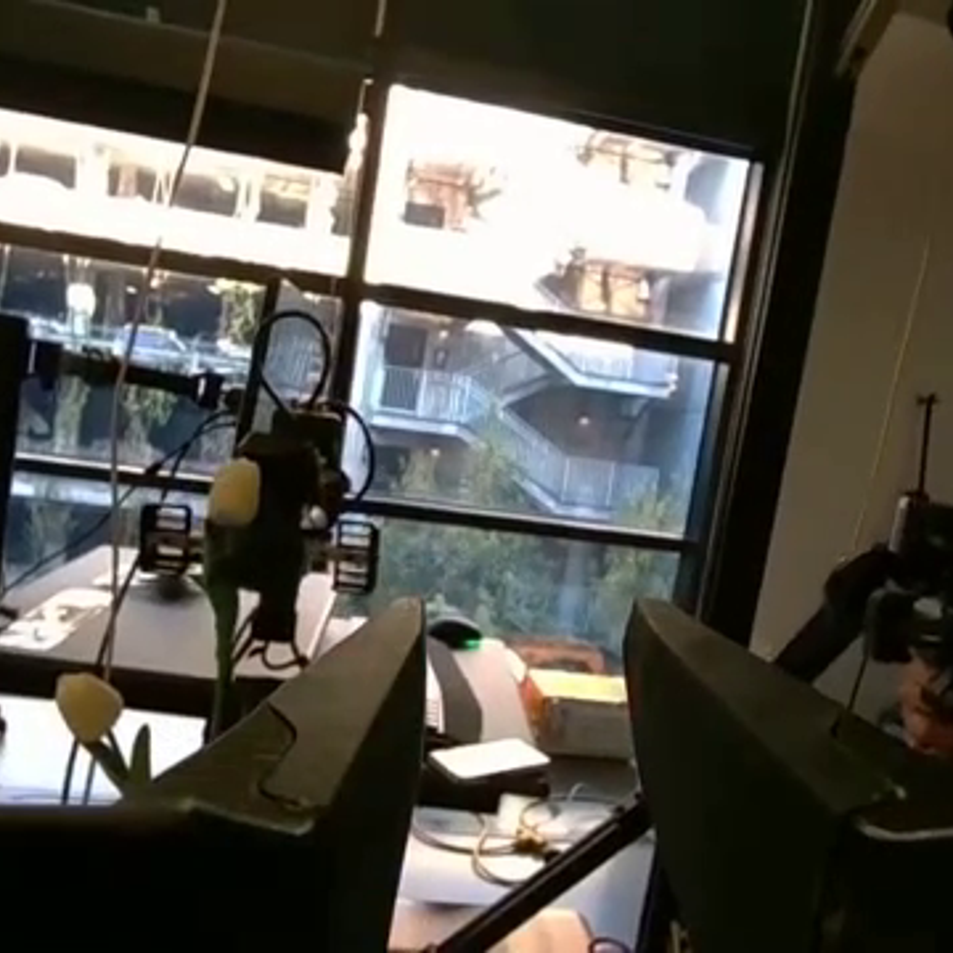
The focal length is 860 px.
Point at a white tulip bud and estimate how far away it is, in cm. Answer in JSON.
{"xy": [91, 702], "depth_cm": 53.9}
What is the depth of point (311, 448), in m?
0.666
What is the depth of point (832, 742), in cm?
6.7
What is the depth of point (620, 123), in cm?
323.2
